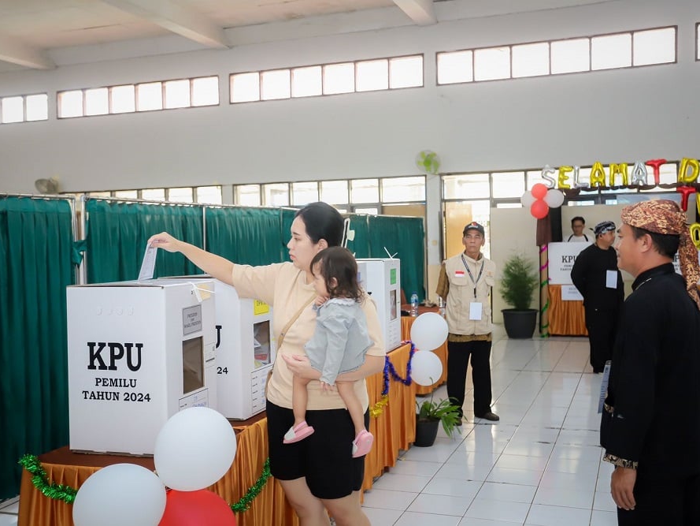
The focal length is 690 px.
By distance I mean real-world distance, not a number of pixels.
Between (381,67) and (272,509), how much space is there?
1051cm

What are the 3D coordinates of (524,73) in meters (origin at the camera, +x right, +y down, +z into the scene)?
(2.87, -3.12, 11.51)

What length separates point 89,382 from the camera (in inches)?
94.4

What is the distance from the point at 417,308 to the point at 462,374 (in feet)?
4.96

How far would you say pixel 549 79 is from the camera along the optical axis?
1136cm

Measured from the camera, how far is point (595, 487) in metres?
4.29

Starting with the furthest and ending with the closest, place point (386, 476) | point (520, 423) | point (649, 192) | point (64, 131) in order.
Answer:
1. point (64, 131)
2. point (649, 192)
3. point (520, 423)
4. point (386, 476)

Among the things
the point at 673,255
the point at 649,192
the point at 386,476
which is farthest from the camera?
the point at 649,192

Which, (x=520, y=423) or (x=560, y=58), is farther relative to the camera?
(x=560, y=58)

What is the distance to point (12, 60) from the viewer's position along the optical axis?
44.3 feet

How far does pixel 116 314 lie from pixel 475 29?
34.8 feet

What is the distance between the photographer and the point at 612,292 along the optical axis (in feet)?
23.9

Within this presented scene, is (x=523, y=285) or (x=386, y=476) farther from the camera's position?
(x=523, y=285)

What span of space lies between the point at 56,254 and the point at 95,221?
0.97ft

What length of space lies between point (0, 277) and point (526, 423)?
4.17m

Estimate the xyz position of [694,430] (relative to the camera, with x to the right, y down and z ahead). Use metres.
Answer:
(1.02, 0.50, 2.07)

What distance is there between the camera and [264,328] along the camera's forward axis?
3.03 meters

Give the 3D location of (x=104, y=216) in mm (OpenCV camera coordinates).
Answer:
(-1467, -277, 4122)

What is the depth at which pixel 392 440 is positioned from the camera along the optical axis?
179 inches

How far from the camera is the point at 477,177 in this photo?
12333 millimetres

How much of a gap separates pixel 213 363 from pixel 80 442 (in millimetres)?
537

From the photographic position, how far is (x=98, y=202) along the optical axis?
13.4ft

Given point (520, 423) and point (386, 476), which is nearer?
point (386, 476)
